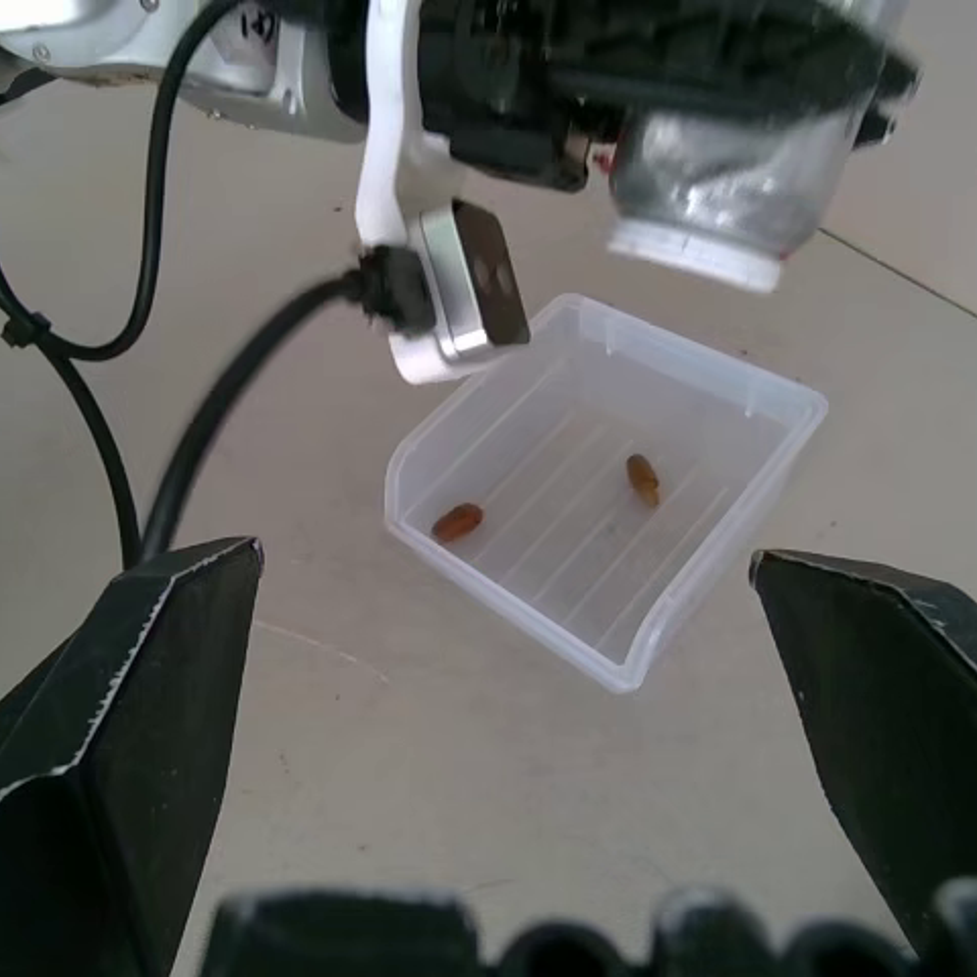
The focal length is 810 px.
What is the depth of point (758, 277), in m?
0.164
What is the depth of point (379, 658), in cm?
27.2
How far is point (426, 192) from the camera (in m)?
0.189
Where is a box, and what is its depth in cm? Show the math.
Position in the image: (605, 499)
Endpoints: (495, 612), (681, 338)
Span in pixels = √((681 - 495)² + (612 - 338)²) = 331 px
Physical span ≈ 11.9 cm
Depth = focal length × physical span / span in pixels = 810 × 11.9 / 331 = 29.1 cm
